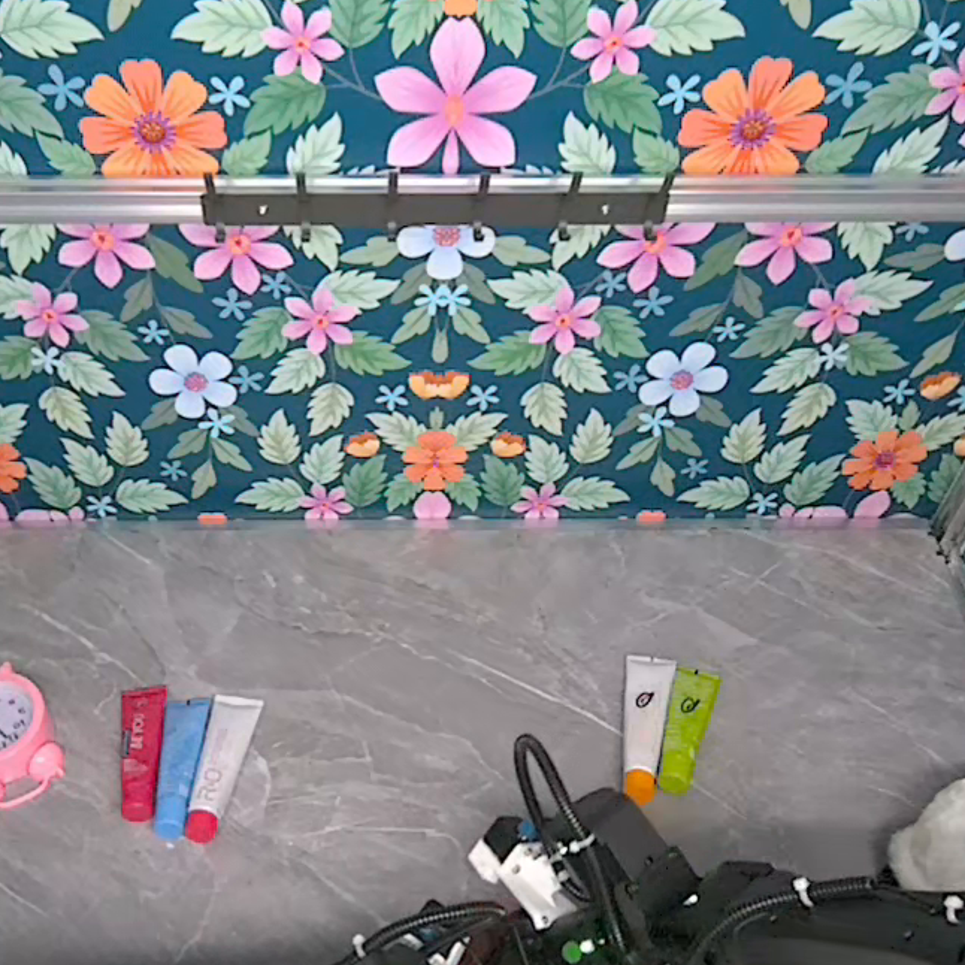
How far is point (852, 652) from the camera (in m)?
1.114
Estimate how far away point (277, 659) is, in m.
1.113
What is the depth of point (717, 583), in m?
1.175
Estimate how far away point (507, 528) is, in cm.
125.4
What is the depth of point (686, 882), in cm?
73.1
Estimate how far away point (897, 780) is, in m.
1.026
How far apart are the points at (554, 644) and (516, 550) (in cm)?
13.9
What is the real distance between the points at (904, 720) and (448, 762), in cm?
44.5
